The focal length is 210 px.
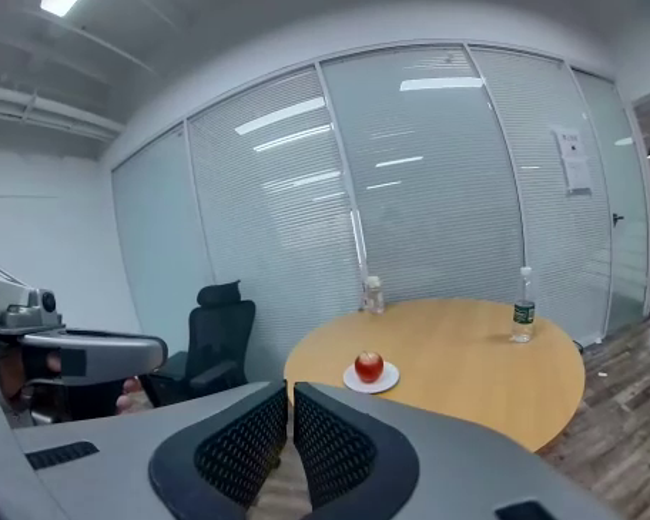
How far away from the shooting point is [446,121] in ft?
3.81

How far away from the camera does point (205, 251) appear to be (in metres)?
1.41

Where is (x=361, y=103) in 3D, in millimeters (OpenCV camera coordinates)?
(252, -982, 1213)

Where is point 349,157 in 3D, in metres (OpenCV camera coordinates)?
(0.160, -0.617, 1.252)

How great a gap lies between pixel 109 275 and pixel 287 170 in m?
1.88

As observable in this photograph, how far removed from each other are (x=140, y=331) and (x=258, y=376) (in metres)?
1.32

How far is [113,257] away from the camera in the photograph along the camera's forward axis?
4.802 ft

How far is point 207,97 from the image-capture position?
4.301ft

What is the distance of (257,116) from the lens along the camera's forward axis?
129.1 cm

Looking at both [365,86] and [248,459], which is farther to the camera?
[365,86]

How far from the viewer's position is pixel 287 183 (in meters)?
1.31

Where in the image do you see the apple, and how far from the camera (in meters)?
(369, 366), 0.509 meters

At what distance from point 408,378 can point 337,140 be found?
4.194 ft

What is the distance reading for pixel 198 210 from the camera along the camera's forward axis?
4.567 ft

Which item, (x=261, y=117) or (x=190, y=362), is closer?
(x=190, y=362)

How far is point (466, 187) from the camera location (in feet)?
3.88

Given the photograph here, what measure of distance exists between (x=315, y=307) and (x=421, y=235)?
77.4cm
